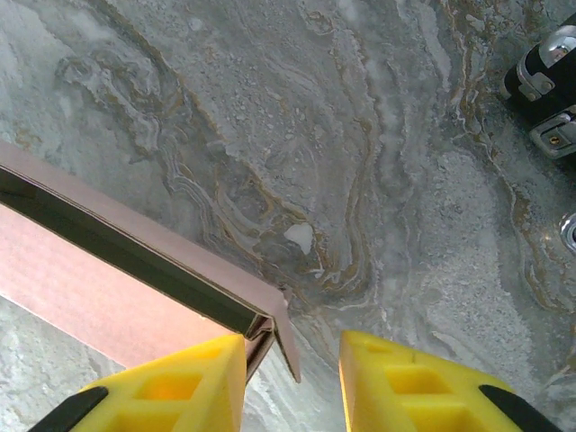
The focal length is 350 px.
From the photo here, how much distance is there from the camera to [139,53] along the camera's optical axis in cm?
26.4

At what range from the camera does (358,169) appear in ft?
0.816

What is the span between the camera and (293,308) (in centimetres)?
24.0

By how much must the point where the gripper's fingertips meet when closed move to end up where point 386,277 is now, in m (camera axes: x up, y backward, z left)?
(-0.006, -0.146, -0.065)

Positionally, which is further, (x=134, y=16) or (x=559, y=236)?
(x=134, y=16)

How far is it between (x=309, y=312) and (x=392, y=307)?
57 millimetres

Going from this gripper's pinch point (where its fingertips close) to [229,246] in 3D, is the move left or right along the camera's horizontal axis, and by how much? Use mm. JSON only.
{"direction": "left", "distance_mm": 43}

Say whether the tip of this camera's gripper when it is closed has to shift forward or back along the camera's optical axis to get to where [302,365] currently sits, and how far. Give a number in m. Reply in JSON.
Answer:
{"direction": "forward", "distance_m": 0.142}

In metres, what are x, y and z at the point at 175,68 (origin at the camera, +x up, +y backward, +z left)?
(0.111, -0.262, 0.086)

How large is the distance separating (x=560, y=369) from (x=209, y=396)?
264mm

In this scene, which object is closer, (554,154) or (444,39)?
(554,154)

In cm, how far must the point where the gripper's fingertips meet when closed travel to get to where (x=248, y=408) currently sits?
16.9

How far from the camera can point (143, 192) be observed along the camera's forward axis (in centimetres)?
25.2

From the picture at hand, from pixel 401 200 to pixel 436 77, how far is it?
9.5 centimetres

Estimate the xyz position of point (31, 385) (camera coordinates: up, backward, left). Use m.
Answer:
(-0.117, -0.240, 0.178)

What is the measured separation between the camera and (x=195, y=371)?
0.072 m

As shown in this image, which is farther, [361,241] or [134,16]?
[134,16]

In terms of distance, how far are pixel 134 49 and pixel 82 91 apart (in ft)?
0.165

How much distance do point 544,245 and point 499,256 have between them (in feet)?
0.104

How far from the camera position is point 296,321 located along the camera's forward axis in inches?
9.38

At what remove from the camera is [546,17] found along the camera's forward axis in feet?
0.840

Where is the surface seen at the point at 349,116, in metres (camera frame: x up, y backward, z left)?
(0.072, -0.253, -0.044)

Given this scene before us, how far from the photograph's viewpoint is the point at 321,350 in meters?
0.236

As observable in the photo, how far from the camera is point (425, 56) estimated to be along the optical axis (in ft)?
0.841

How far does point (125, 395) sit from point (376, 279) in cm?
19.9
